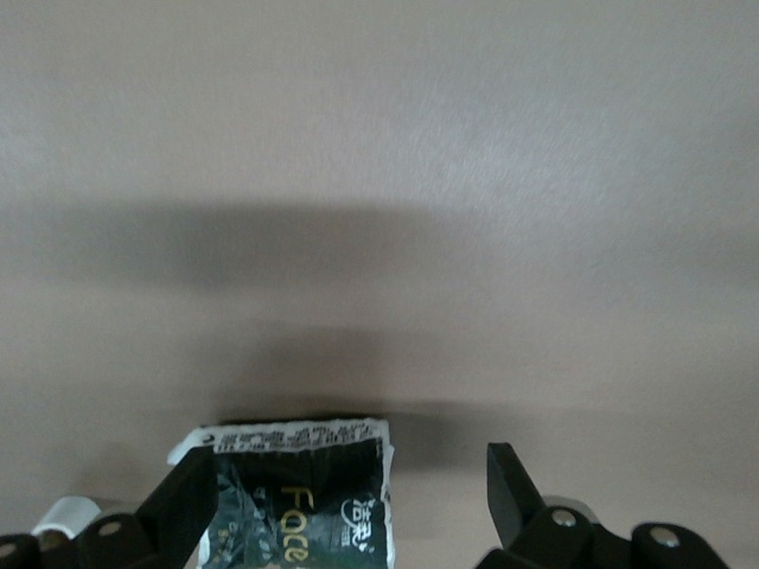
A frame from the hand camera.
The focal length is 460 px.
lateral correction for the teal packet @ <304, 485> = Left
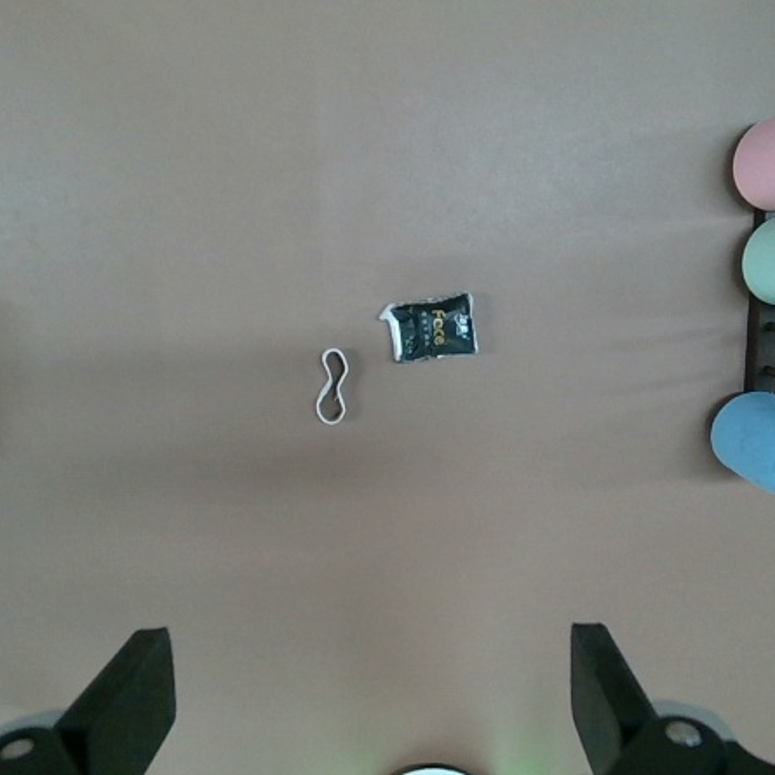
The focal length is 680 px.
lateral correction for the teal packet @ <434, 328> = Right
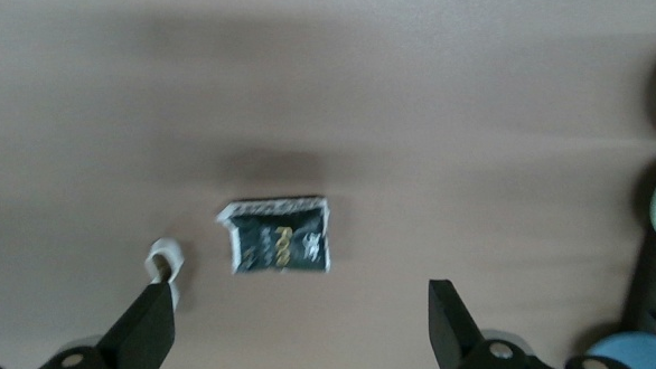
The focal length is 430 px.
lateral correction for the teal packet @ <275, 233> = Left
